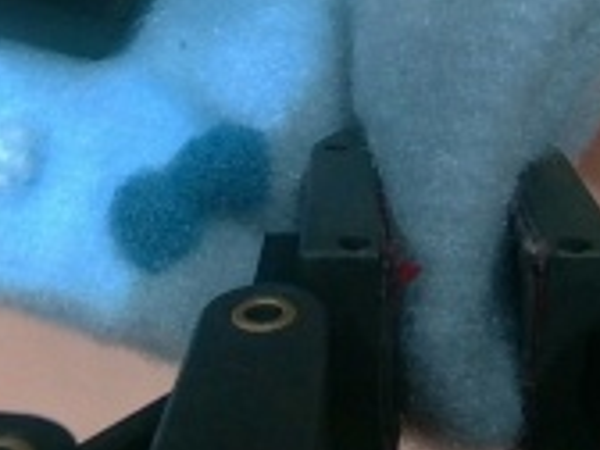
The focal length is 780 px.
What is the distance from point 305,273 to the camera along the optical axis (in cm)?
7.6

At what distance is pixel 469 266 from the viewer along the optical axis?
0.086m

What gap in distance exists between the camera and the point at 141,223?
0.337ft

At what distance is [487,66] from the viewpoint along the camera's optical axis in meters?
0.085

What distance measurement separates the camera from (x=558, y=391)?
7.8cm

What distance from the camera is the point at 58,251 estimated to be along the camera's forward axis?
0.103 meters

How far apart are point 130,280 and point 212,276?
1.0 centimetres

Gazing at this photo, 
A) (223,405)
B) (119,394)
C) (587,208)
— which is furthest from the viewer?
(119,394)

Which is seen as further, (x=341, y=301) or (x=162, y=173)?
(x=162, y=173)

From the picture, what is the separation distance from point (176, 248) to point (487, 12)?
45mm

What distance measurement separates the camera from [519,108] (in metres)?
0.086

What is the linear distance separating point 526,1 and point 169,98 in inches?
1.91

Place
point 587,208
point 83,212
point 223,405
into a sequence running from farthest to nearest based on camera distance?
point 83,212 > point 587,208 > point 223,405

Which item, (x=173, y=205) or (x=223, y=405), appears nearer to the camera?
(x=223, y=405)

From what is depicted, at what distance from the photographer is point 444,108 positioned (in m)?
0.087

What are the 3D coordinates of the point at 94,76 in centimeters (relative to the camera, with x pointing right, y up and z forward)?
(-2.7, 1.9, 10.2)

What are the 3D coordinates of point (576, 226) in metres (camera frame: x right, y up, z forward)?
(0.028, 0.000, 0.078)

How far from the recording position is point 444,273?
3.38 inches

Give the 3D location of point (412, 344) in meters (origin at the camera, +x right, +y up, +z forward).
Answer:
(0.013, -0.013, 0.086)

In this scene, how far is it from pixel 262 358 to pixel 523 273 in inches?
1.24

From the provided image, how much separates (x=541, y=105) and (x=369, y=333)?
0.035 meters

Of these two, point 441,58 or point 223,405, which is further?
point 441,58

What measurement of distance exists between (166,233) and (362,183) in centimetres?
2.6
